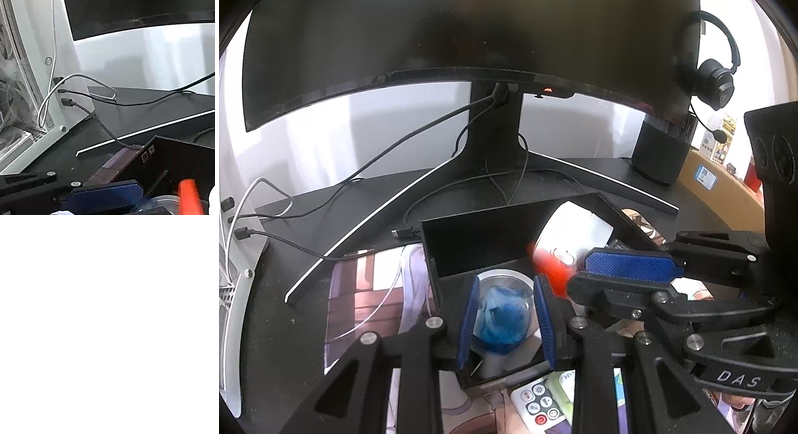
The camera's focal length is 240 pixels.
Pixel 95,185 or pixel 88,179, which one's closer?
Pixel 95,185.
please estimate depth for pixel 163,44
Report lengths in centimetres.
64.1 cm.
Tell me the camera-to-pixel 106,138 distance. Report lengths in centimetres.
39.2 cm.
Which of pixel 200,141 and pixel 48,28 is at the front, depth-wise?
Pixel 200,141.
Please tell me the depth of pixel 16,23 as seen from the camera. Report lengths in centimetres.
36.6 cm.
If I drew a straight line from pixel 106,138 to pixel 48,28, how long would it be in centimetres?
22.4 cm.
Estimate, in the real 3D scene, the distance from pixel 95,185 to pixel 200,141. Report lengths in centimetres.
19.8 cm.
